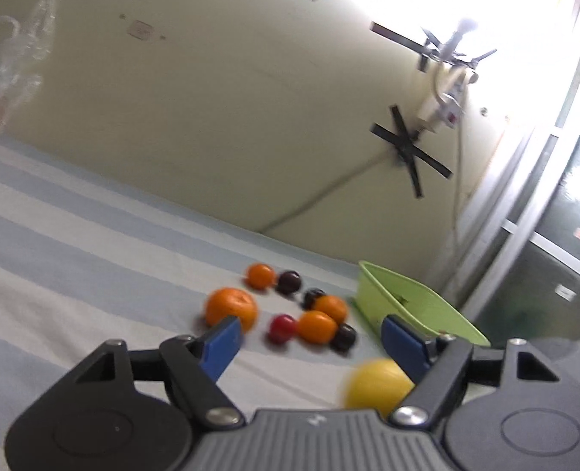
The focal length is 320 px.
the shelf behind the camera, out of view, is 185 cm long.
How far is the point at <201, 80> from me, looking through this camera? The camera sees the point at <201, 80> at a depth of 41 cm.
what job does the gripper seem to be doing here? picking up small fruits
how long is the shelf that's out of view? 185 cm
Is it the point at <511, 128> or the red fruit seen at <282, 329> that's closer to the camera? Looking at the point at <511, 128> and the red fruit seen at <282, 329>, the camera sits closer to the red fruit seen at <282, 329>.
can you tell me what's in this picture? a black gripper reaches over a table with a striped cloth, where small orange and dark red fruits are scattered near a green container, with a robot arm or stand-like device in the background.
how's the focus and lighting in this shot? it's bright at the upper right, and the yellow-orange fruit near the gripper is blurry.
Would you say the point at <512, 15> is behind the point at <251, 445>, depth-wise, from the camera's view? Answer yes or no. yes
